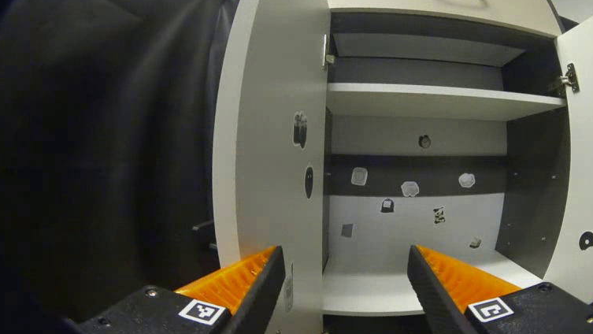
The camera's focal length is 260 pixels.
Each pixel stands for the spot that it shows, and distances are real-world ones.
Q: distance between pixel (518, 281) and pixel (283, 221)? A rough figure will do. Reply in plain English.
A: That's roughly 16 inches.
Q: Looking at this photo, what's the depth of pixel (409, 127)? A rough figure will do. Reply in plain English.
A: Somewhere near 16 inches.
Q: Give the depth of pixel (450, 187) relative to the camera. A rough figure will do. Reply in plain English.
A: It's about 15 inches away.
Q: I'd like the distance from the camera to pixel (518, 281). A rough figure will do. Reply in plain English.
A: Estimated at 10 inches.
